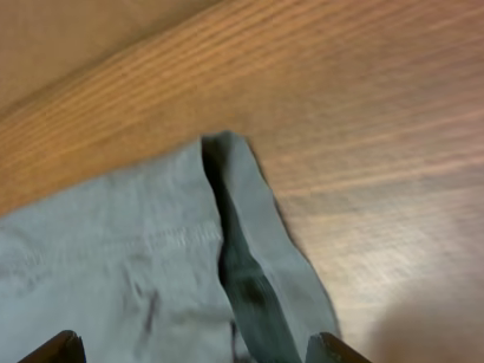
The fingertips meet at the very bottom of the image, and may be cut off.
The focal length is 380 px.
In a straight line, how far is the grey cloth at x=93, y=265 from the fingertips, in centimeters? Digits only.
19.4

